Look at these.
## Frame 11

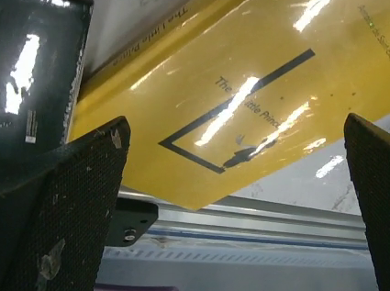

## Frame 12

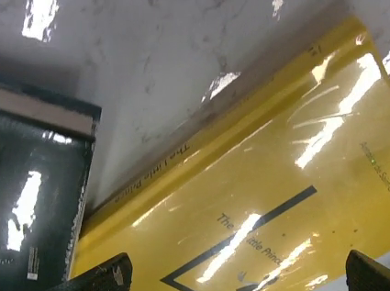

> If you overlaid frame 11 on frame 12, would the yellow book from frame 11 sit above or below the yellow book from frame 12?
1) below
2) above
2) above
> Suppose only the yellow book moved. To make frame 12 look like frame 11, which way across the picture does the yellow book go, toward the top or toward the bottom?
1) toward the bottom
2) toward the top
2) toward the top
